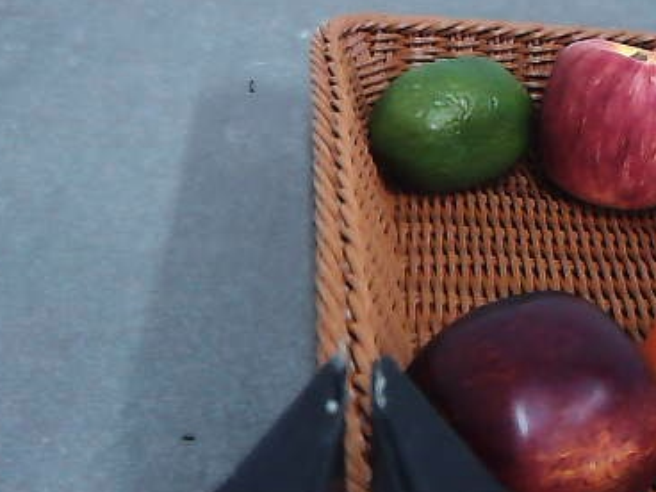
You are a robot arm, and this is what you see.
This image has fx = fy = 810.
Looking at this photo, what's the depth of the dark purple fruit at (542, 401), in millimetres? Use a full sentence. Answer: The depth of the dark purple fruit at (542, 401) is 194 millimetres.
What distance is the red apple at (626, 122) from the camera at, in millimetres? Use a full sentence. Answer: The red apple at (626, 122) appears at a camera distance of 322 millimetres.
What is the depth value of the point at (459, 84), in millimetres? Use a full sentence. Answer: The point at (459, 84) lies at roughly 336 millimetres from the camera.
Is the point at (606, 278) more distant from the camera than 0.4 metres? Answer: No
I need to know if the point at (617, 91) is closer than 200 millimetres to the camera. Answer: No
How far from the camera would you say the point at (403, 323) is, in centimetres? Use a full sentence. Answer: In camera coordinates, the point at (403, 323) has a depth of 28.8 centimetres.
